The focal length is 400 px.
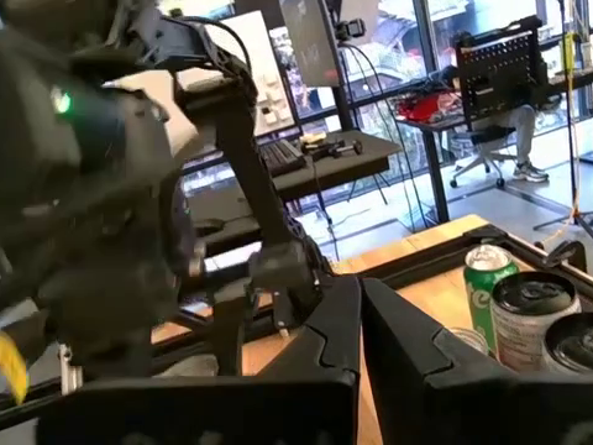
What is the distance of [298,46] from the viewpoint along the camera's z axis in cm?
126.5

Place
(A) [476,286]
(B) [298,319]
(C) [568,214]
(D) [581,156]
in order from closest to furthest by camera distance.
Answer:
1. (A) [476,286]
2. (B) [298,319]
3. (C) [568,214]
4. (D) [581,156]

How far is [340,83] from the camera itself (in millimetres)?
1043

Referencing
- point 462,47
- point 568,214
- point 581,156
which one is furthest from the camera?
point 581,156

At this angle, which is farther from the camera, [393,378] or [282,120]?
[282,120]

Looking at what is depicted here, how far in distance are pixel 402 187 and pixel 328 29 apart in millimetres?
2602

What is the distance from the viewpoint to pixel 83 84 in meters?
0.188

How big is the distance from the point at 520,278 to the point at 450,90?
2.658m

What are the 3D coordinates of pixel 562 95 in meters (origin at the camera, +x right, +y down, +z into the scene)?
(1.789, -0.852, 2.533)

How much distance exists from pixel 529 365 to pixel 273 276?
183 mm

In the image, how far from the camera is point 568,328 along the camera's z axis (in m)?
0.226

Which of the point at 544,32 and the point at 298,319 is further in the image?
the point at 544,32

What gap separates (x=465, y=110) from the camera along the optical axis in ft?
7.367

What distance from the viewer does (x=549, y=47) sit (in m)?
2.609

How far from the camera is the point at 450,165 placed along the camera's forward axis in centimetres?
345.3

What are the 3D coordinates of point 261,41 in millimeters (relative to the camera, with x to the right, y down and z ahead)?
(-253, -1327, 2957)

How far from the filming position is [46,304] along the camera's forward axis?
0.227m

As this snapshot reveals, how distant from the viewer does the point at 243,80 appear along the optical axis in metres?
0.448

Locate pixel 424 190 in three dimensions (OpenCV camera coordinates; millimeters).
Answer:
(1068, -262, 3262)

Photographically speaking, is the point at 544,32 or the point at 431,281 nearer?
the point at 431,281

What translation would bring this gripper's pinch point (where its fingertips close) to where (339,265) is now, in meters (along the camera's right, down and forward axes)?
(0.071, 0.071, 0.731)

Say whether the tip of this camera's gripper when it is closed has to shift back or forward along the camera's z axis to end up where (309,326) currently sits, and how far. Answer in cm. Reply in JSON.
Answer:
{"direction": "back", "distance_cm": 3.4}

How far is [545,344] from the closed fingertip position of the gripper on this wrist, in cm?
17.6

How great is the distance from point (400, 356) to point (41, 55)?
0.183m

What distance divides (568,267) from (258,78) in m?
2.804

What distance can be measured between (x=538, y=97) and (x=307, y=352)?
9.031 feet

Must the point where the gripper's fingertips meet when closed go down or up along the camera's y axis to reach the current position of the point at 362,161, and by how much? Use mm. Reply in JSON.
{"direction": "up", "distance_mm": 180}
